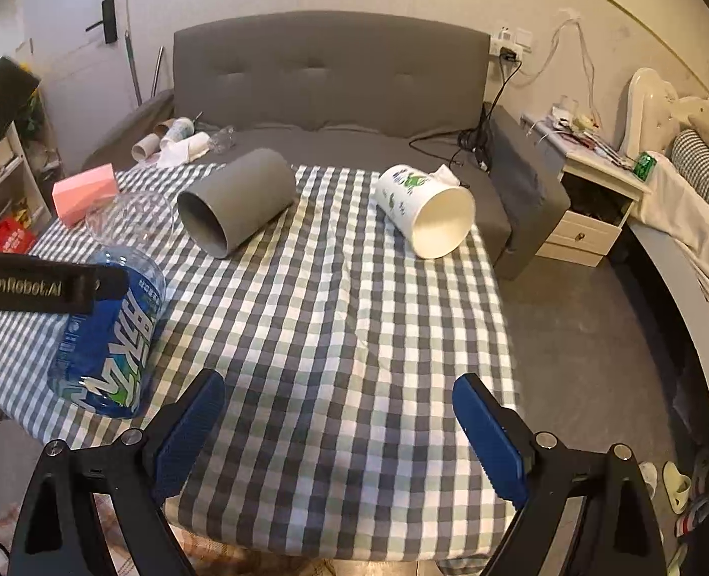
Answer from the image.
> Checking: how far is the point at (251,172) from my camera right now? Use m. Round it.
~0.25 meters
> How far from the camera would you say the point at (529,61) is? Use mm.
~795 millimeters
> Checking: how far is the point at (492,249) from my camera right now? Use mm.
~755 millimeters
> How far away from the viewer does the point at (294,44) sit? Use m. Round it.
~0.79 meters
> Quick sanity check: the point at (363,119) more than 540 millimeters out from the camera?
Yes
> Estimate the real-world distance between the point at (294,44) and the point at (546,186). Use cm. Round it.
~89 centimeters
